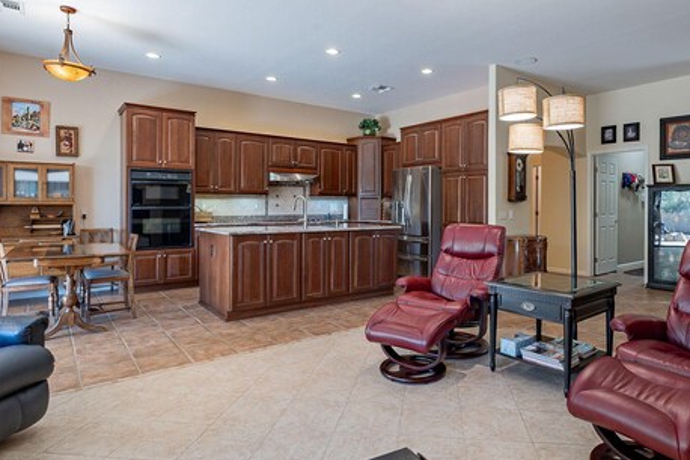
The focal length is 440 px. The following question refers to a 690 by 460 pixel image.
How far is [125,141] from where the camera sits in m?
6.11

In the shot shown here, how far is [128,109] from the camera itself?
6.06 m

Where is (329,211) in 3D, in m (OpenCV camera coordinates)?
(-0.26, -0.37, 8.54)

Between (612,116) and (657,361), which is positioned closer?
(657,361)

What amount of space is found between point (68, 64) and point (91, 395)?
2.96 metres

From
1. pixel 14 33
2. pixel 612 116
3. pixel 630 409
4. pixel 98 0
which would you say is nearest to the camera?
pixel 630 409

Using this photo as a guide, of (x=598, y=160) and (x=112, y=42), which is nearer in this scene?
(x=112, y=42)

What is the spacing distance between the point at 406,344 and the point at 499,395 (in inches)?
26.6

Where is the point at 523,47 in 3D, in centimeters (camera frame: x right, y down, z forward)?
(205, -209, 465)

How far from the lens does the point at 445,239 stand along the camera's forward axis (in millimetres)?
3845

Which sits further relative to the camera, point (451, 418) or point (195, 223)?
point (195, 223)

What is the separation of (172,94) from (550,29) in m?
5.43

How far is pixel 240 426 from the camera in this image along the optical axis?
2.58 meters

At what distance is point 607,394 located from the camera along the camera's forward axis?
1840 mm

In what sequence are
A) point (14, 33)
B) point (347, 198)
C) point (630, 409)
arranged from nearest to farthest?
1. point (630, 409)
2. point (14, 33)
3. point (347, 198)

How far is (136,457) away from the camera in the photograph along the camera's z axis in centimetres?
232

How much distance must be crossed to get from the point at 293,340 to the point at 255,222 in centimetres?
398

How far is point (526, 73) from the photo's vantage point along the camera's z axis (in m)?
5.58

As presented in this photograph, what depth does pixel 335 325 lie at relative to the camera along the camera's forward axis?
4.48 meters

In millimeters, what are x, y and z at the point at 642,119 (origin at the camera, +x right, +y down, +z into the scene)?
(4453, -1640, 5922)

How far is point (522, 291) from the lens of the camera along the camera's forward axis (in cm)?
292

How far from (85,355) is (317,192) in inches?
189

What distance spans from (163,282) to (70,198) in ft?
5.20
